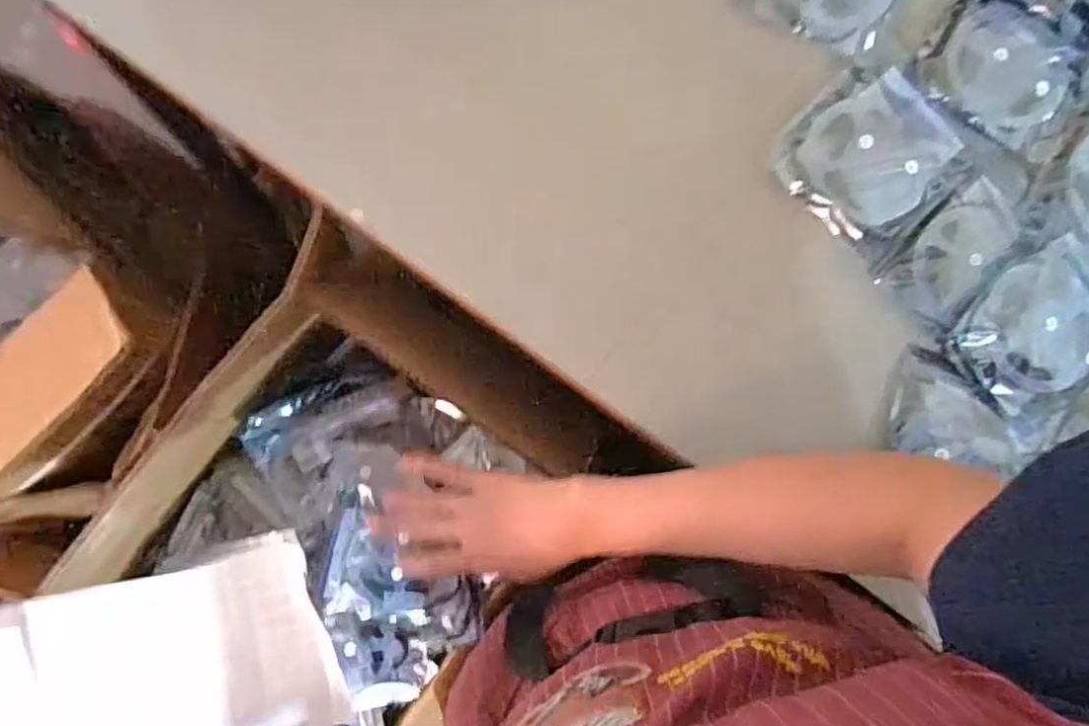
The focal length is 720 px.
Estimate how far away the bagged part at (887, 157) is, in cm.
55.6
